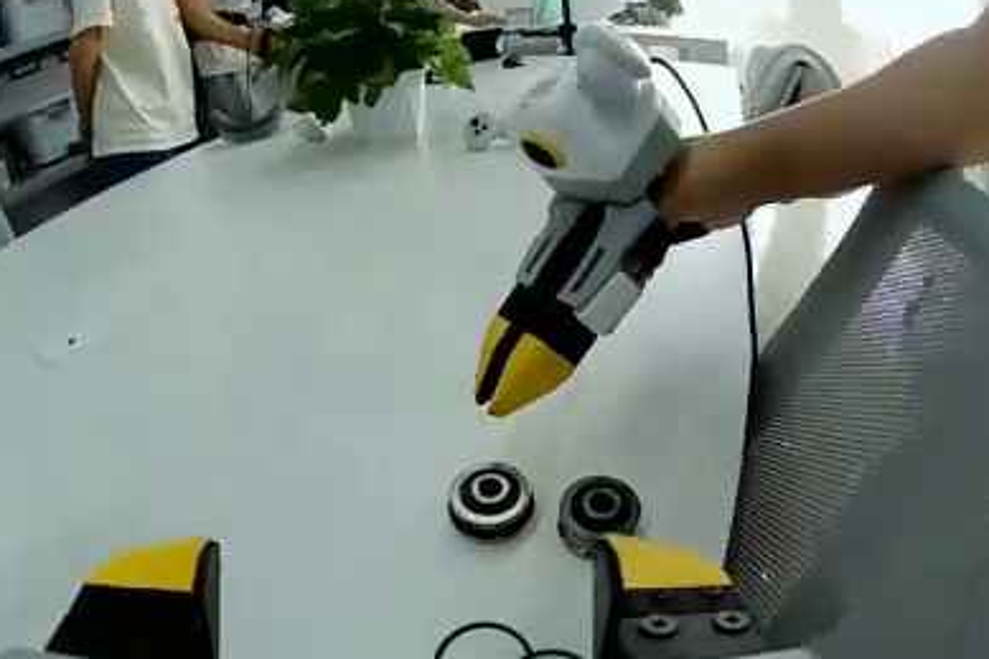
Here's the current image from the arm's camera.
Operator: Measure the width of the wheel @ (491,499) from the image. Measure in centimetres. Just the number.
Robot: 4.4
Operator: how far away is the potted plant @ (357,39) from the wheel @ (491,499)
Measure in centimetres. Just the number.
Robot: 76.9
